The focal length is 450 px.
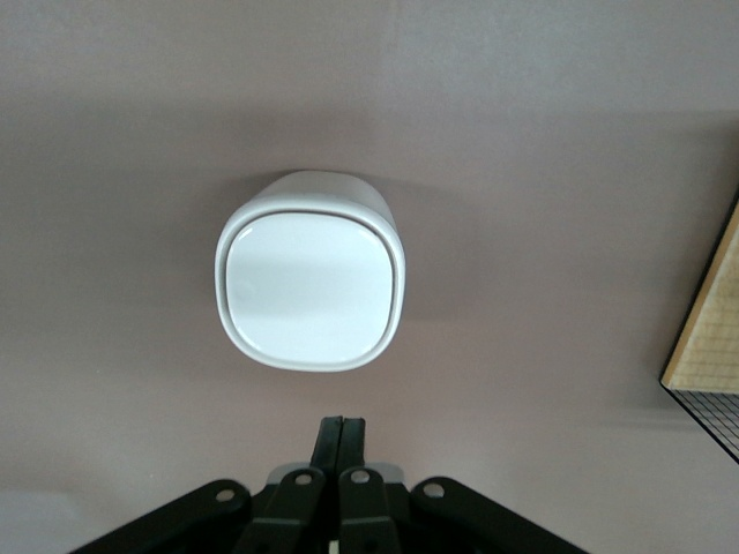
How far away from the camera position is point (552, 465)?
56.8 cm

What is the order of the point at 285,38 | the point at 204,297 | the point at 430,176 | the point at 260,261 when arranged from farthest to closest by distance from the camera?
the point at 204,297
the point at 430,176
the point at 285,38
the point at 260,261

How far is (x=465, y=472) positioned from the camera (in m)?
0.57

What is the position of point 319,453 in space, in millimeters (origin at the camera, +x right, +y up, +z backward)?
(-15, -49, -123)

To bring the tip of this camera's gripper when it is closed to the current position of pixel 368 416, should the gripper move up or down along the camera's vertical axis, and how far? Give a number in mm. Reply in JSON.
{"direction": "down", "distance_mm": 112}

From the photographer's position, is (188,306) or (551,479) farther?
(551,479)

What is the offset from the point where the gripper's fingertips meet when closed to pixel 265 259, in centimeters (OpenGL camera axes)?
(-6.4, 6.6, -14.7)

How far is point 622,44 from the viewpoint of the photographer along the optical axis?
37.4 cm

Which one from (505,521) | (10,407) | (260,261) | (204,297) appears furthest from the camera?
(10,407)

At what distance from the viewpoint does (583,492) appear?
23.13 inches

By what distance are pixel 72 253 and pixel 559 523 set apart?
69.0 centimetres

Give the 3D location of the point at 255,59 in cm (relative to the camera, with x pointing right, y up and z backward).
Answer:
(-10.1, 18.6, -37.5)

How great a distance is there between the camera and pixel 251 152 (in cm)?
40.7

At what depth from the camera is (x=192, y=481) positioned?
22.45 inches

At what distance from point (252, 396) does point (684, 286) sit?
49.0 centimetres

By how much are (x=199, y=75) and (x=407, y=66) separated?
179 mm

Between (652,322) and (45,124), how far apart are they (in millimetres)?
634

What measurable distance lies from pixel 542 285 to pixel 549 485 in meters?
0.29

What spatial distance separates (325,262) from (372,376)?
24.2 centimetres

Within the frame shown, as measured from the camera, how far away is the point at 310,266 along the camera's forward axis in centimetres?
30.3

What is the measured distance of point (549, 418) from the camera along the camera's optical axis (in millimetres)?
536

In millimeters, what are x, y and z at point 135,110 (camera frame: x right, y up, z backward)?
(-211, 148, -390)

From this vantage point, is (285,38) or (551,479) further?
(551,479)

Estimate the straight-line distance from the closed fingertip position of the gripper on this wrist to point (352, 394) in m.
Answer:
0.37

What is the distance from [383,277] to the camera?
1.009 ft

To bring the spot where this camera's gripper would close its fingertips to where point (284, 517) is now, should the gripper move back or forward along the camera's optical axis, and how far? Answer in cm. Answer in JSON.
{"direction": "back", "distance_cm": 6.4}
